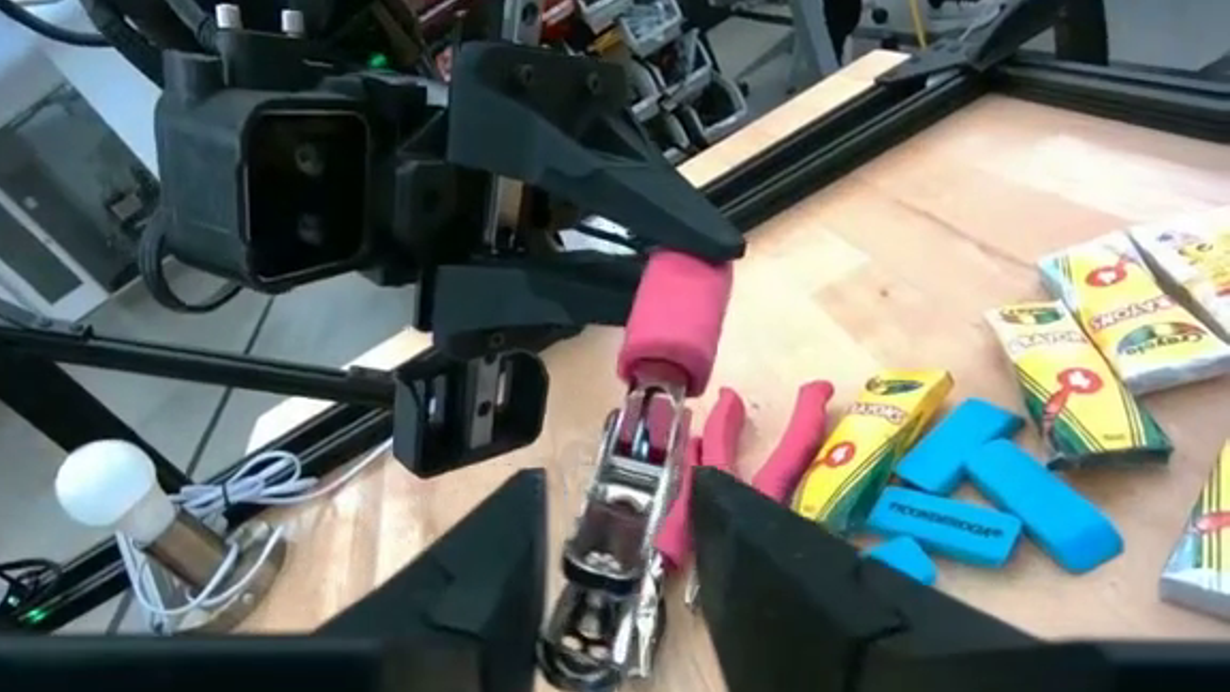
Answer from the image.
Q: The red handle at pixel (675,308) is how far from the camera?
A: 143 millimeters
